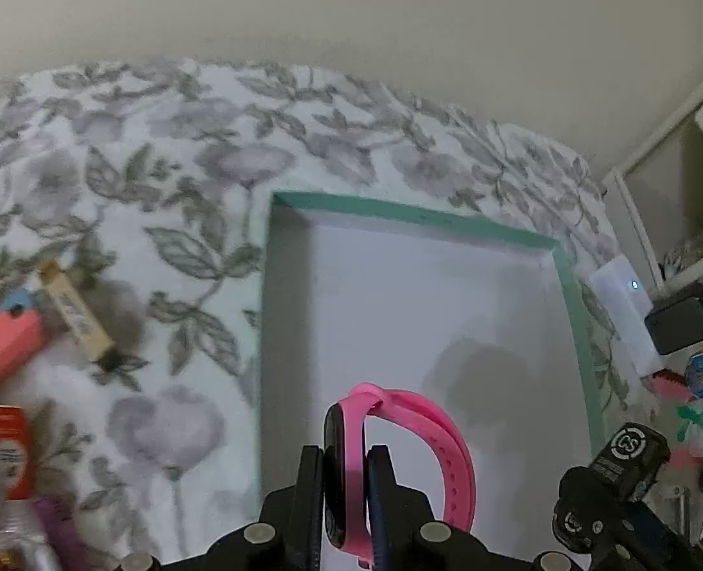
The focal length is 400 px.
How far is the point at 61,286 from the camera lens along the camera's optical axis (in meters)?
0.184

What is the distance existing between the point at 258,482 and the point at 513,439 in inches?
6.45

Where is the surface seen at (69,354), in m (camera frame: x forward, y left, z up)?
(0.185, 0.164, -0.033)

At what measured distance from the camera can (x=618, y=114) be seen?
1.303 ft

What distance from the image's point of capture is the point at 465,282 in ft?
0.906

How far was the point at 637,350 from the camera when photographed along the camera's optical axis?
0.298 metres

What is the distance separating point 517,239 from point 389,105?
181 mm

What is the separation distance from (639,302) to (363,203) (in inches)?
10.73

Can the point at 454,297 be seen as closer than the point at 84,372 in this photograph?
No

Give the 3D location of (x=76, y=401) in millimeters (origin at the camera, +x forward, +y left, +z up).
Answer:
(175, 155, -58)

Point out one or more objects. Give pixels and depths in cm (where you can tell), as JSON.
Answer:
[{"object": "teal-rimmed tray", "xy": [573, 288], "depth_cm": 27.1}, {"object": "pink watch", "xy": [393, 462]}]

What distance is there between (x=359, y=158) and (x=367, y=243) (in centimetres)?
8.7

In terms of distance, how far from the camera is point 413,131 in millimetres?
350

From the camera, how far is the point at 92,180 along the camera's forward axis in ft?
0.794

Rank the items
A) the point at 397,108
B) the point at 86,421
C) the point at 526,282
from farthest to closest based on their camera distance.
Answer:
1. the point at 397,108
2. the point at 526,282
3. the point at 86,421

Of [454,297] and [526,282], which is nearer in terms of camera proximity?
[454,297]

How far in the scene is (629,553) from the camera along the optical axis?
0.082 m

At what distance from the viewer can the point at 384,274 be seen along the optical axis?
260 mm
